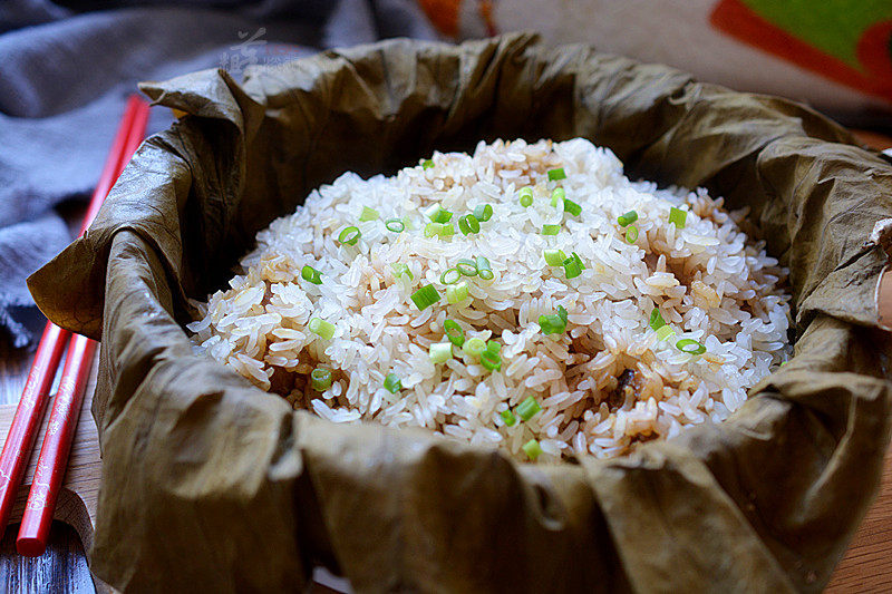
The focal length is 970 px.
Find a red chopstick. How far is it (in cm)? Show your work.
Position in the image: (71, 367)
Endpoints: (28, 554), (135, 96)
Size in the image = sqrt((135 - 28)^2 + (554 - 96)^2) = 470 px
Actual size: about 14.0 cm
Distance = focal length * actual size / size in the image = 970 * 14.0 / 470 = 28.9 cm
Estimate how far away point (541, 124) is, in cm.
39.0
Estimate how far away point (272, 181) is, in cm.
35.7
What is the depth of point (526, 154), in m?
0.345
